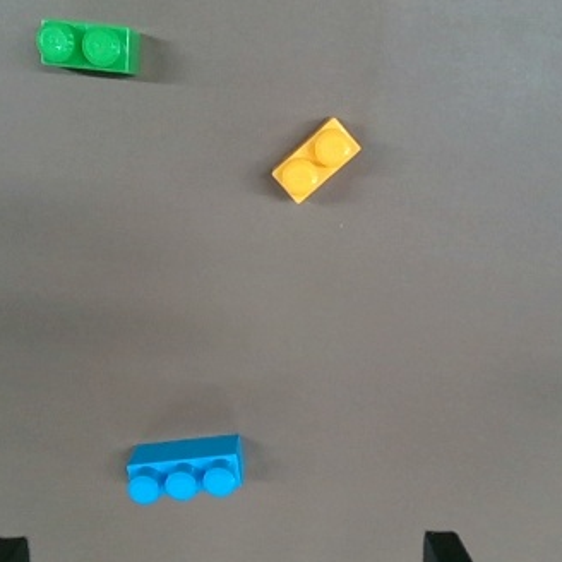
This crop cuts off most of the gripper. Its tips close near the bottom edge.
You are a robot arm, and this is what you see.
so is the block at [329, 149] left of the tool tip or what
Return a boolean.
False
How far must the jaws travel forward to reach the level of the block at [329, 149]?
0.335m.
